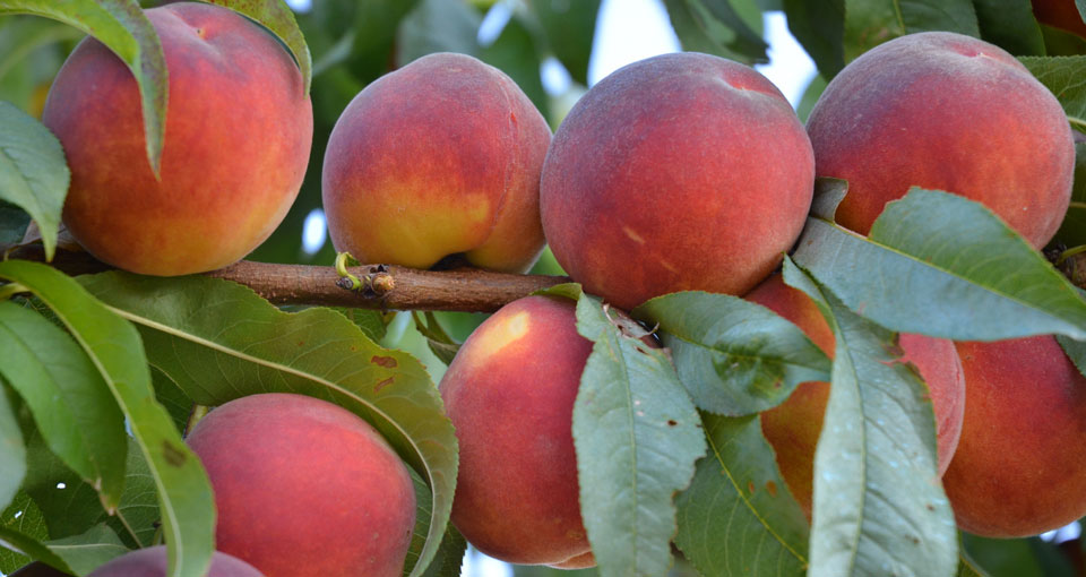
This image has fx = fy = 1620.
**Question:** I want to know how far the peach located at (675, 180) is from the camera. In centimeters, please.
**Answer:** Roughly 41.9 cm.

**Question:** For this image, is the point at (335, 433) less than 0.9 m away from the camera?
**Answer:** yes

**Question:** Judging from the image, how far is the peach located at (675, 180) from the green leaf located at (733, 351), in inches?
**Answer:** Roughly 2.0 in in a straight line.

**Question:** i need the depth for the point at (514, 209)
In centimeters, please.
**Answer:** About 47.7 cm from the camera.

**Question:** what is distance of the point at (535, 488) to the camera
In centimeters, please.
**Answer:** 40.6 cm from the camera.

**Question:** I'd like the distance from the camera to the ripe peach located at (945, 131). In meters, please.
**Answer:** I'd say 0.430 m.

